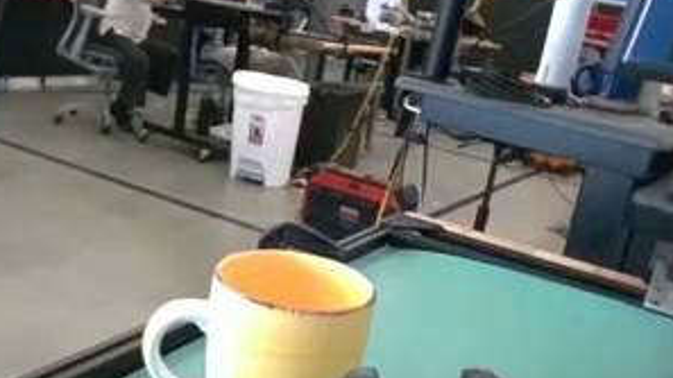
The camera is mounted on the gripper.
Which is farther away in this picture, the spot at 635,193 or the spot at 112,26?
Options: the spot at 112,26 | the spot at 635,193
Answer: the spot at 112,26
Say the depth of the spot at 143,64.
Options: 2.96m | 8.83m | 5.11m | 1.71m
Answer: 5.11m
Which is closer to where the photo was taken from, the spot at 250,136 or the spot at 232,213?
Options: the spot at 232,213 | the spot at 250,136
Answer: the spot at 232,213
depth of the spot at 517,123
Options: 6.53m | 1.21m | 3.72m | 2.12m
Answer: 1.21m
depth from camera for the spot at 538,152
Options: 1.79m | 1.22m
Answer: 1.22m
